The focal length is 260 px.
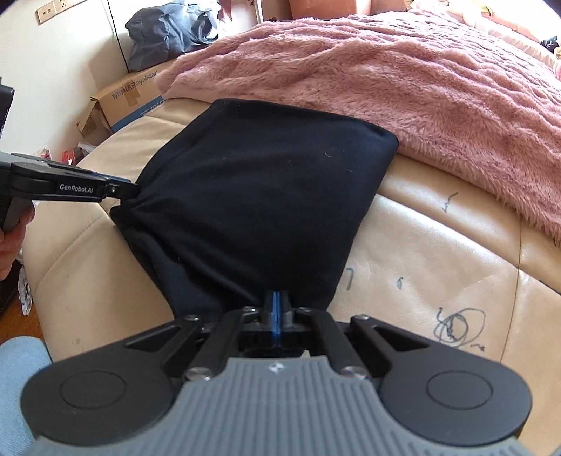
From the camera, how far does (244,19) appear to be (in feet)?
3.95

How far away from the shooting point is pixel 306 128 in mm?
231

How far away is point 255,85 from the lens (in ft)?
1.13

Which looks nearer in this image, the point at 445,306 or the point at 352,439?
the point at 352,439

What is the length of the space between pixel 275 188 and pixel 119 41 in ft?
4.34

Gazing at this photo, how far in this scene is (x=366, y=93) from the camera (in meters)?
0.28

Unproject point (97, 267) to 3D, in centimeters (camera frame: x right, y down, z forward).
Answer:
(-17.4, 3.0, 20.9)

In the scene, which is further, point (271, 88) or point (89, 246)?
point (271, 88)

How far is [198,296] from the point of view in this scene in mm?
151

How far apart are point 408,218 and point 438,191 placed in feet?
0.17

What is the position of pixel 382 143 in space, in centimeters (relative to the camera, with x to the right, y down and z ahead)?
(9.5, -8.4, 21.5)

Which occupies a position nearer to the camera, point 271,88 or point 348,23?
point 271,88

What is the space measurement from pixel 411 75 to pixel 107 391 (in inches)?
15.85

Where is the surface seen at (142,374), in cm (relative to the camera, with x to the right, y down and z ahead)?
(-3.3, 3.4, 5.1)

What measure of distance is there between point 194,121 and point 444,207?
0.912ft

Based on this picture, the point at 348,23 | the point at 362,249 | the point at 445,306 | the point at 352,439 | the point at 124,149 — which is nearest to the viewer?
the point at 352,439

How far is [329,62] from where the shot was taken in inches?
12.14

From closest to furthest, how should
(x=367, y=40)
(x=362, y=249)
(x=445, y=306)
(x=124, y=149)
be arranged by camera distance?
(x=445, y=306), (x=362, y=249), (x=367, y=40), (x=124, y=149)

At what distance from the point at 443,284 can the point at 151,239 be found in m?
0.23

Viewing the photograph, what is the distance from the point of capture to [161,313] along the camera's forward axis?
17.4 cm

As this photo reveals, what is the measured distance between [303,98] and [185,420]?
33.8 cm

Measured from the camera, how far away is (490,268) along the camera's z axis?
0.522ft

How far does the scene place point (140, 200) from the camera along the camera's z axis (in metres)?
0.21
